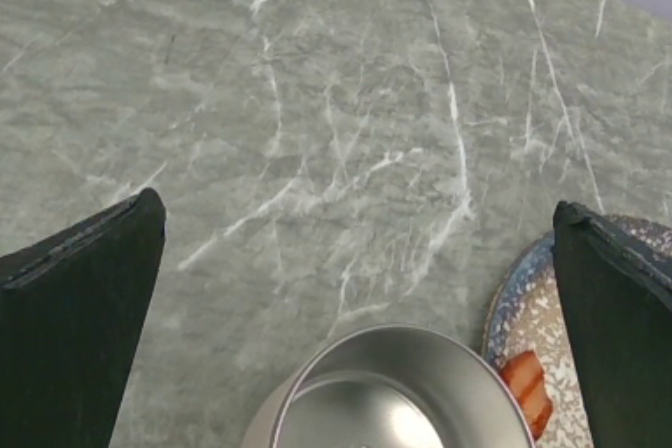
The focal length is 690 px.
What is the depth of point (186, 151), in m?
0.360
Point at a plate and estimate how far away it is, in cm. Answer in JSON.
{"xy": [527, 319], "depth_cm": 38.3}
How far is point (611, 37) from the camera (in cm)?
58.9
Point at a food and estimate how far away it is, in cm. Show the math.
Pixel: (522, 373)
Opposite edges: (514, 357), (547, 421)
Apparent size = √((547 − 514)² + (421 − 357)²) = 72 px
Real size ≈ 3.6 cm
Distance from the camera = focal length × real size / apparent size = 690 × 3.6 / 72 = 34.5 cm
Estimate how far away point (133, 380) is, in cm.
29.2
